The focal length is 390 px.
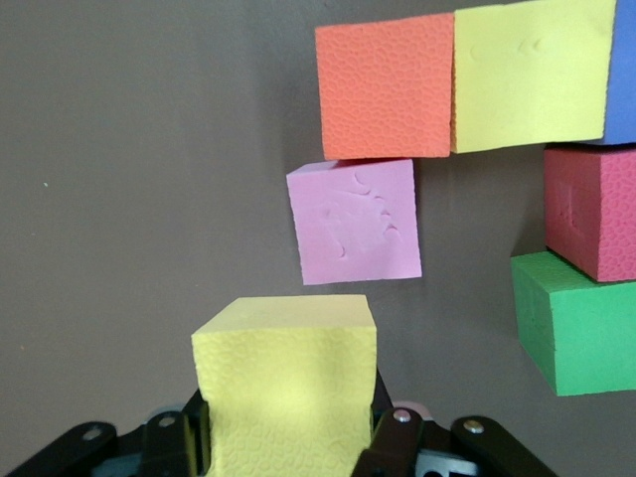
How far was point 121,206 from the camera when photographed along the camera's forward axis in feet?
0.913

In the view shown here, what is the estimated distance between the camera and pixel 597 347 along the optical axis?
194 mm

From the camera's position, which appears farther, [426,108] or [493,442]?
[426,108]

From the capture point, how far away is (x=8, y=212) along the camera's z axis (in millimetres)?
294

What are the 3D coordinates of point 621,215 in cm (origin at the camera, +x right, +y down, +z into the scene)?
(13.7, -1.1, 17.3)

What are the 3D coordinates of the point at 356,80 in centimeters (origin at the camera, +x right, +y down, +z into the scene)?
(1.6, -7.3, 17.6)

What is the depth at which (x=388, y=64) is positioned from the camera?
0.565 feet

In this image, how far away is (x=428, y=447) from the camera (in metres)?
0.104

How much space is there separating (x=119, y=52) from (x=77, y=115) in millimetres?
55

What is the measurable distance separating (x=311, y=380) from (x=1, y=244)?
1.025ft

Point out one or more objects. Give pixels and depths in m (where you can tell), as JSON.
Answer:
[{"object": "green block", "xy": [576, 324], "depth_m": 0.192}, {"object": "yellow block", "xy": [285, 388], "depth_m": 0.122}, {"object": "orange block", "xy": [383, 88], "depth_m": 0.175}, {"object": "blue block", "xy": [624, 71]}, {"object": "red block", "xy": [591, 214], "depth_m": 0.182}, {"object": "pink block", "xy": [355, 221], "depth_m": 0.196}]

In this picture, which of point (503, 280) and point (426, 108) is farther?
point (503, 280)

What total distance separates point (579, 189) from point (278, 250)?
18.1 centimetres

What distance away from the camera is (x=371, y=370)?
0.396 feet

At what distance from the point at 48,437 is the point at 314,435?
0.362 metres

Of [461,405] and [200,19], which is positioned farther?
[461,405]

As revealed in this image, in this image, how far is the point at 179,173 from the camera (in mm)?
265

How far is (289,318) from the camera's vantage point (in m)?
0.133
